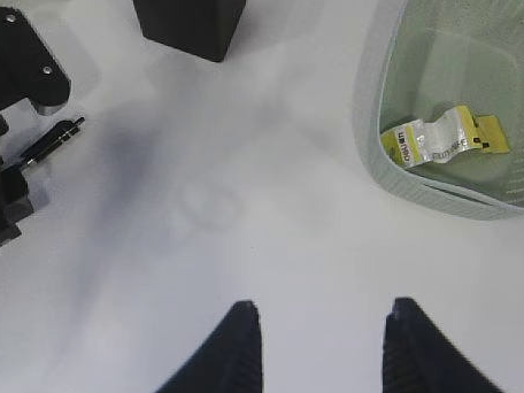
> For a straight-on approach to the pen holder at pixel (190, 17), what lateral and vertical repositioning does the gripper need first?
[A] left: 9.6 centimetres; up: 1.8 centimetres [B] right: 9.6 centimetres; up: 1.8 centimetres
[A]
> Along the approach direction, how far is the pen holder past the fingertips?
[A] 36.9 centimetres [B] 19.1 centimetres [C] 137.6 centimetres [D] 71.2 centimetres
[A]
